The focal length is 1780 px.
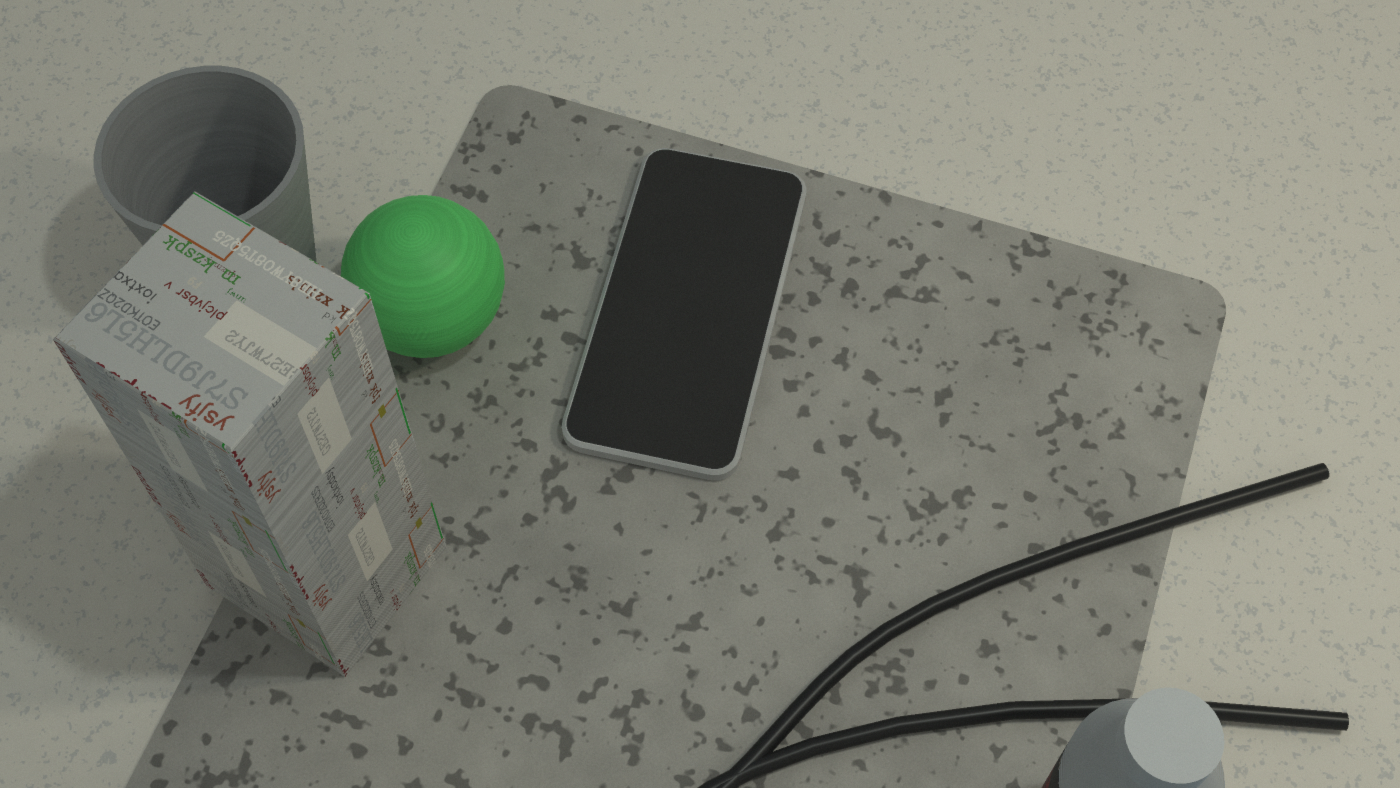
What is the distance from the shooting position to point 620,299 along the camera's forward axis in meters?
0.76

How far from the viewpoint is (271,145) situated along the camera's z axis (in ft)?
2.41

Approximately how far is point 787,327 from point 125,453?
28.5cm

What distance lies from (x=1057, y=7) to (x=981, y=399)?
0.22 m

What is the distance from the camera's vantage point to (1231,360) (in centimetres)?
75.2

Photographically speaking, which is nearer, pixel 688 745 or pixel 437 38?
pixel 688 745

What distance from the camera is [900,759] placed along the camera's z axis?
66.7cm

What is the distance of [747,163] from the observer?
0.79 meters

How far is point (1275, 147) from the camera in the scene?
31.73 inches

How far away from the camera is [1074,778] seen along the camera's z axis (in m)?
0.57

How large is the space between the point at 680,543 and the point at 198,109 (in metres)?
0.26

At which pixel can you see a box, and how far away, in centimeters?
(263, 426), 52.4 centimeters

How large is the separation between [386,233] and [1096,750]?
0.34 metres

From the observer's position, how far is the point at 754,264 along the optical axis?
764 mm

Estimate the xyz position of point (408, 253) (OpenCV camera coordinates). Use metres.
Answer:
(-0.114, -0.055, 0.698)

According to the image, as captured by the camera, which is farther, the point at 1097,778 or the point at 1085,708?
the point at 1085,708

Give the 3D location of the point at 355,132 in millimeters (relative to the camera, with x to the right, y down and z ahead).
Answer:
(-157, -119, 809)

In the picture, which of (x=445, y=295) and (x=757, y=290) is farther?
(x=757, y=290)
